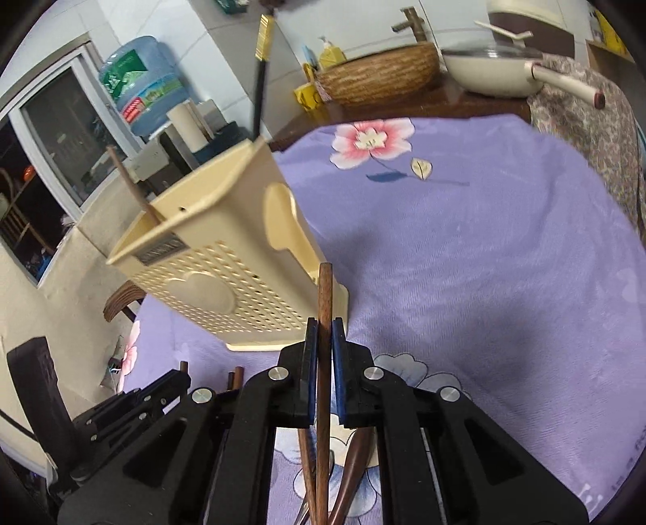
**Question:** Judging by depth only, is pixel (224, 276) nearer to the viewer than pixel (334, 117)? Reply YES or NO.
**Answer:** YES

**Question:** Between pixel (351, 213) and pixel (429, 102), how much farther out is the latter?
**Answer:** Approx. 6.9 inches

**Question:** What is the distance between the camera and pixel (240, 313)?
**Answer:** Approx. 6.7 inches

**Question:** What's the distance to pixel (318, 146) from the camera position?
**Answer:** Approx. 18.3 inches

**Question:** In this picture, how far from the camera is pixel (237, 363)?
**Answer:** Approx. 8.9 inches

